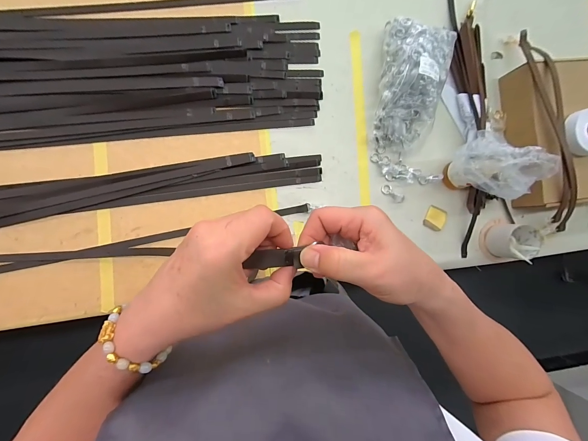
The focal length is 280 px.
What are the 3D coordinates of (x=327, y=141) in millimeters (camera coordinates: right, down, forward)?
(76, -180, 631)

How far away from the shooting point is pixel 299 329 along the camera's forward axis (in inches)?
10.44

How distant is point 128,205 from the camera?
567mm

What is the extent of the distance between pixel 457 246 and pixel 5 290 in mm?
964

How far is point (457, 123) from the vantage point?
67.5cm

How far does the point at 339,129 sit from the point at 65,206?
58.4 centimetres

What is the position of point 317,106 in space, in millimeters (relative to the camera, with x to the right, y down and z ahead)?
(53, -257, 625)

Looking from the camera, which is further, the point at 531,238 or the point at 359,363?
the point at 531,238

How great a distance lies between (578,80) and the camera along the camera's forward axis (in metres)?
0.736

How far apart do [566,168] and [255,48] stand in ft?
2.387

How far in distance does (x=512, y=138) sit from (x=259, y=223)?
0.760 metres

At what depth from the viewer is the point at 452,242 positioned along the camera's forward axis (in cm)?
67.8

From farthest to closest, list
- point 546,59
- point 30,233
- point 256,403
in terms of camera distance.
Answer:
1. point 546,59
2. point 30,233
3. point 256,403

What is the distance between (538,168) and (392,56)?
0.361 meters

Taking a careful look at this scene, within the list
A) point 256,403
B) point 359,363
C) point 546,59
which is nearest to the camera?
point 256,403

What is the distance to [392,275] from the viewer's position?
0.206 meters

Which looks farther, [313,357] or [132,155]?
[132,155]

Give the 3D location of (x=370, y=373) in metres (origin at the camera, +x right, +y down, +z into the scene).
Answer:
(0.064, 0.127, 0.232)

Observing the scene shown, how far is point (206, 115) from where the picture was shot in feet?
1.924

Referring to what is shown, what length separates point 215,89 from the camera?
0.576 meters

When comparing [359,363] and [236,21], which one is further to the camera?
[236,21]

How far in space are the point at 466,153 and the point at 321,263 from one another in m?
0.517

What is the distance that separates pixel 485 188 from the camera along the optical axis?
0.561 meters
